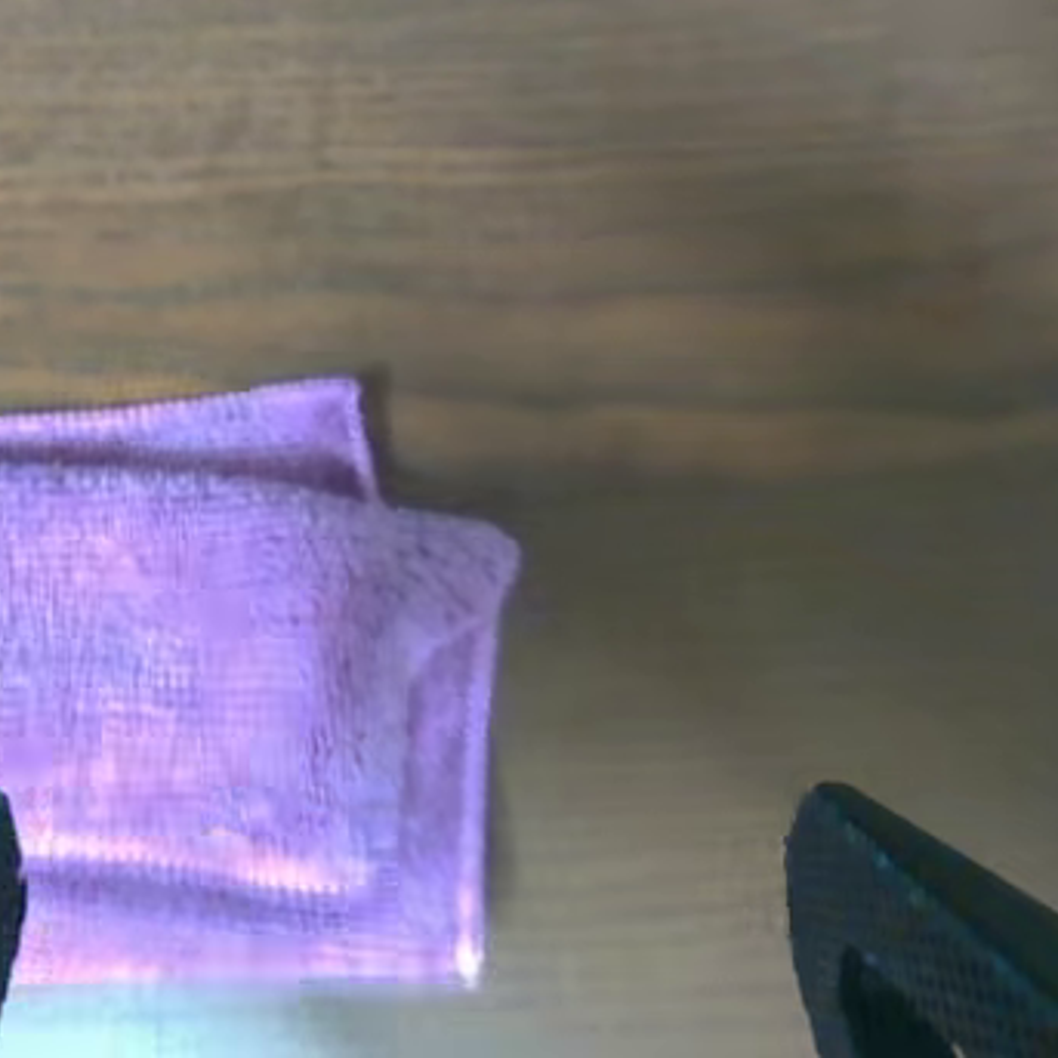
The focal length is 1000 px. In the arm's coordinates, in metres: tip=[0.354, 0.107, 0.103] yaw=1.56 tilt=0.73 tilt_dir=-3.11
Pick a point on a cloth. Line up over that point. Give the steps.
Cloth: pixel (94, 609)
Where the gripper would land: (411, 836)
Gap right in the picture ~ -0.065 m
Gap up in the picture ~ 0.044 m
Picture right, in the arm's axes = (cos(yaw), sin(yaw)) = (cos(1.56), sin(1.56)) = (0.011, 1.000)
Picture up, in the arm's axes = (-sin(yaw), cos(yaw)) = (-1.000, 0.011)
Move = gap right * picture right + gap up * picture up = -0.065 * (0.011, 1.000) + 0.044 * (-1.000, 0.011) = (-0.045, -0.065) m
New position = tip + move = (0.354, 0.107) + (-0.045, -0.065) = (0.309, 0.042) m
Length of the move = sqrt((-0.045)**2 + (-0.065)**2) = 0.079 m
Lined up to begin with (within 0.02 m)? 0.079 >= 0.02, so no
